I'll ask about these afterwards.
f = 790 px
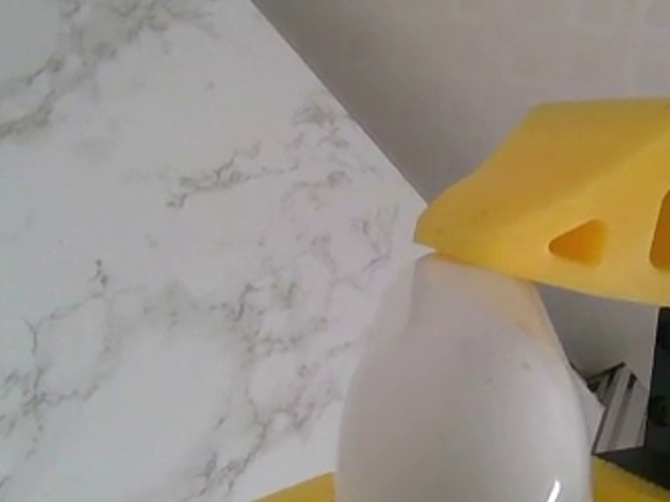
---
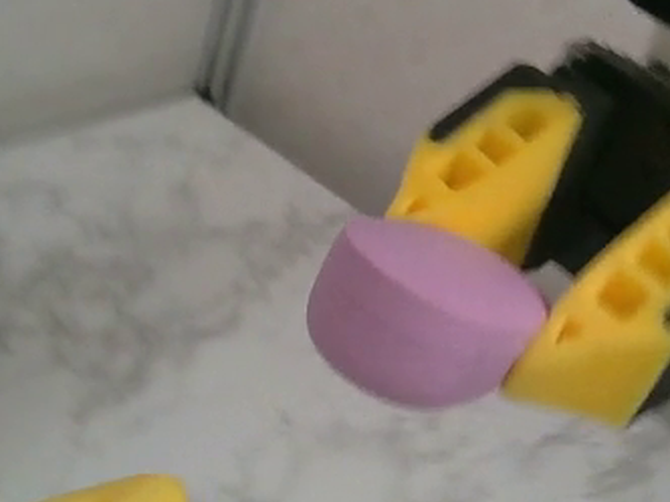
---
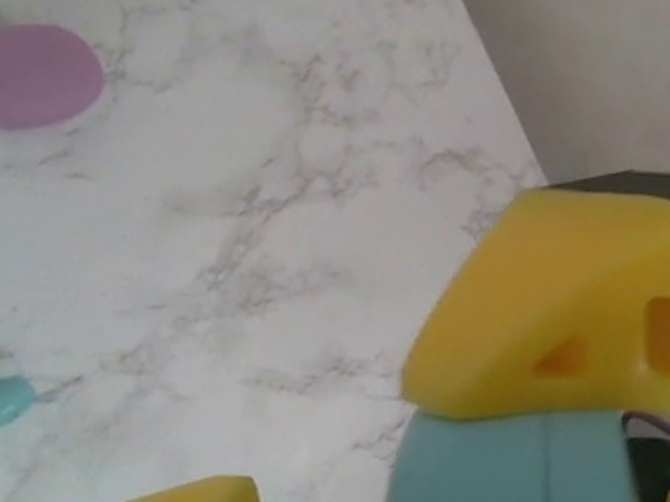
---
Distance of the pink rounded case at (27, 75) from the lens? 356 mm.
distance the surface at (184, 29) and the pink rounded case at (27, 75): 118 mm.
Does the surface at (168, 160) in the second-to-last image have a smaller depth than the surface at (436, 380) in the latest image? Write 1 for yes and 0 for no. 0
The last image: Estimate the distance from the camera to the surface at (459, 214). 585 mm.
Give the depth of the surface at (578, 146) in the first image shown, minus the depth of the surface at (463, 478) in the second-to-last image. -483 mm.
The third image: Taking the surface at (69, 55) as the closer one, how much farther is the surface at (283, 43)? 131 mm.
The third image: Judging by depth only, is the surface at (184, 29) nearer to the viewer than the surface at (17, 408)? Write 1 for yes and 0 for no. 0
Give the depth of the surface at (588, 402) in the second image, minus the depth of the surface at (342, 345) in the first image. -358 mm.
